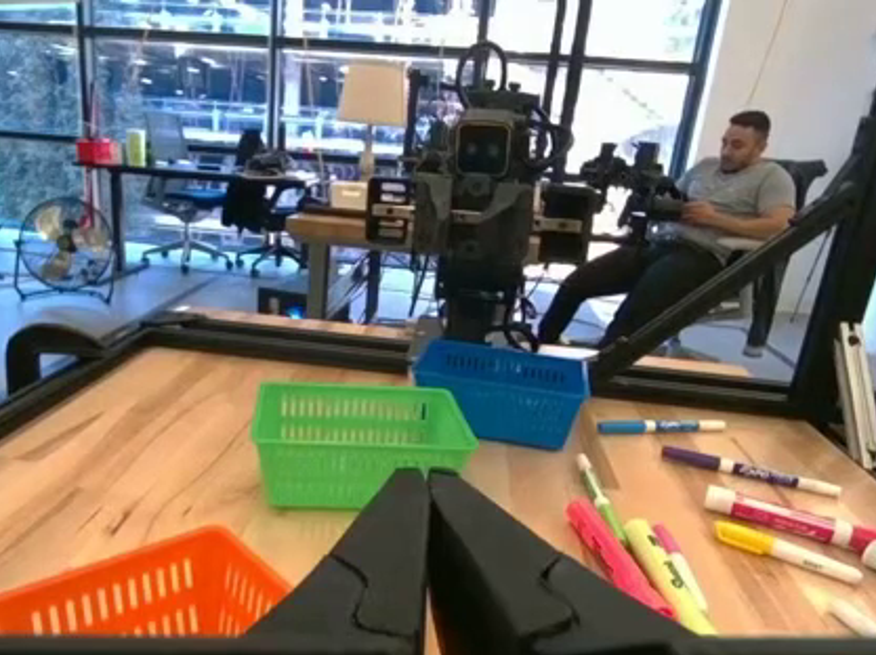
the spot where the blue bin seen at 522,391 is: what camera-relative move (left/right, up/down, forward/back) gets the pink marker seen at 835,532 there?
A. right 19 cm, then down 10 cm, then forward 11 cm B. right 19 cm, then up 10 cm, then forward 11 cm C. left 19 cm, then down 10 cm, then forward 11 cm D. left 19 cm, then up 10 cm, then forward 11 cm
D. left 19 cm, then up 10 cm, then forward 11 cm
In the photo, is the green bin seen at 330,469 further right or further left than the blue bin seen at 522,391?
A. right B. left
B. left
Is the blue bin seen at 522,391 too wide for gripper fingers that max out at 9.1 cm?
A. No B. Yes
B. Yes
